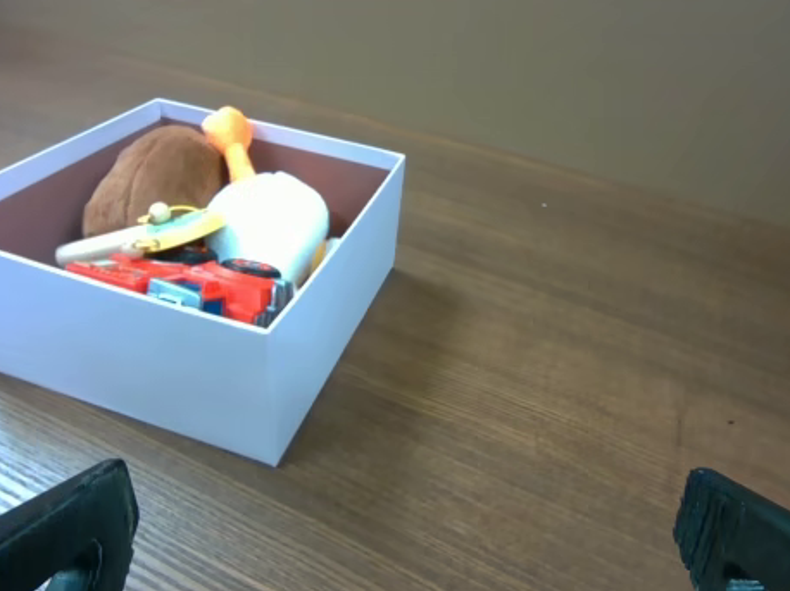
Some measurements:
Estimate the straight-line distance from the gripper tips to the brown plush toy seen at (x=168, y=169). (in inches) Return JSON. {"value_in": 11.6}
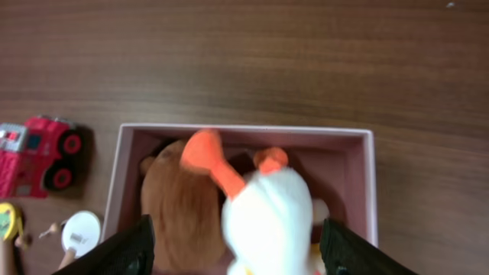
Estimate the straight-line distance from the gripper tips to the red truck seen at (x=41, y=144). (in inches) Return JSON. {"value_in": 11.4}
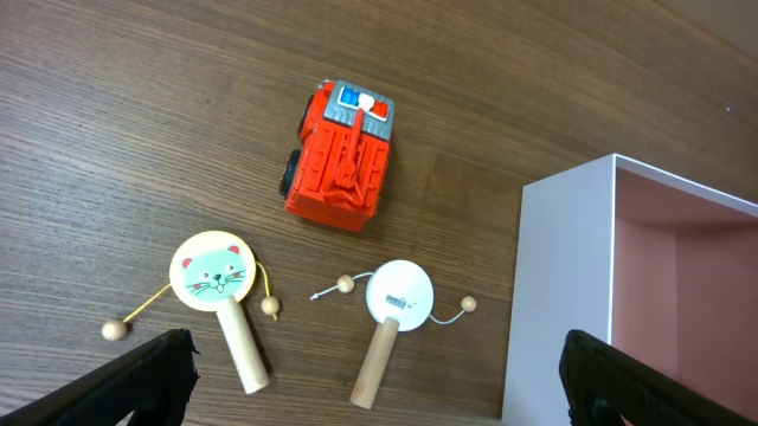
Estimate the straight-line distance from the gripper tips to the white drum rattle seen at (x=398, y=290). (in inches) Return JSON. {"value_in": 7.0}
